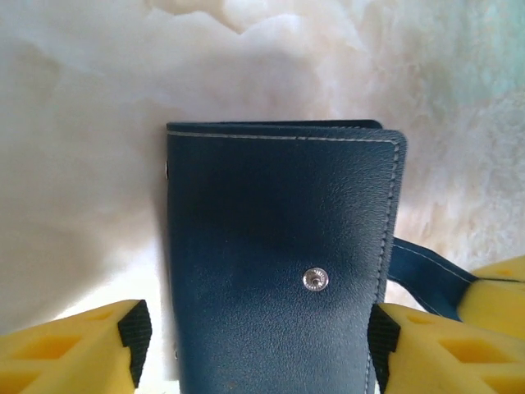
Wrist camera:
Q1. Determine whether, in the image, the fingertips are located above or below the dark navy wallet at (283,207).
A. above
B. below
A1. B

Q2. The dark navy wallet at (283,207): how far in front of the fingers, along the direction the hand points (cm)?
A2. 2.2cm

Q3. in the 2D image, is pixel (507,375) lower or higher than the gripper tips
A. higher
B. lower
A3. B

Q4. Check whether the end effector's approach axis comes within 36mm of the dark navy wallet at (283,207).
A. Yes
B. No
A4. A

